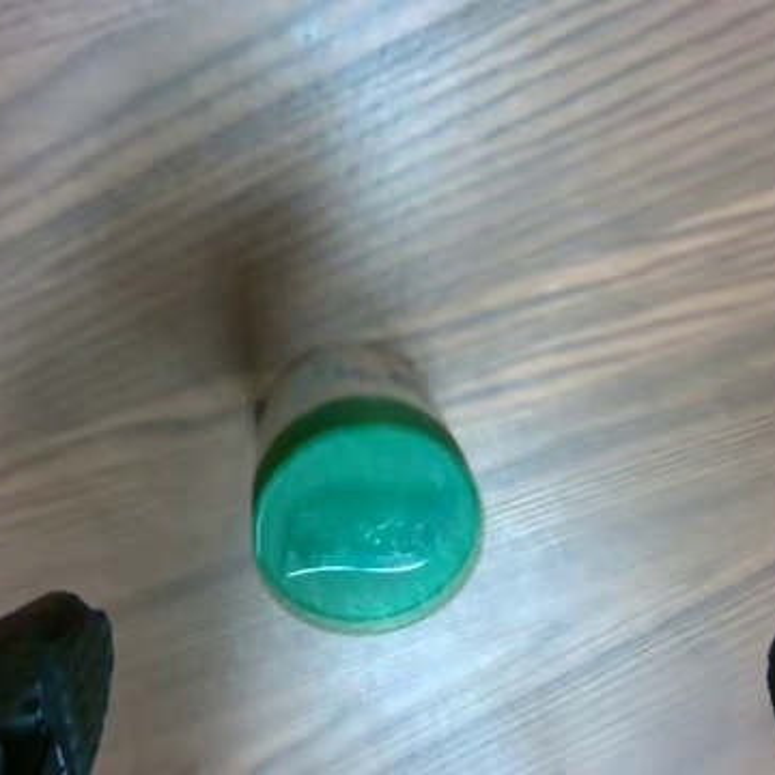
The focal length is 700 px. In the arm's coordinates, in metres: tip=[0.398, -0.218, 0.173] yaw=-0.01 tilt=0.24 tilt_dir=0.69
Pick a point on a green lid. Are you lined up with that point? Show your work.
Green lid: at (369, 504)
Spot straight below the gripper: (359, 400)
Gap right in the image ≈ 0.001 m
Gap up in the image ≈ -0.027 m
Image right, in the arm's axes = (cos(yaw), sin(yaw)) = (cos(-0.01), sin(-0.01)) = (1.000, -0.010)
Image up, in the arm's axes = (-sin(yaw), cos(yaw)) = (0.010, 1.000)
Move = gap right × image right + gap up × image up = 0.001 × (1.000, -0.010) + (-0.027) × (0.010, 1.000) = (0.001, -0.027) m
Goal = tip + move = (0.398, -0.218) + (0.001, -0.027) = (0.399, -0.245) m
Length of the move = √(0.001² + (-0.027)²) = 0.027 m
Lined up (within 0.02 m)? 0.027 ≥ 0.02, so no
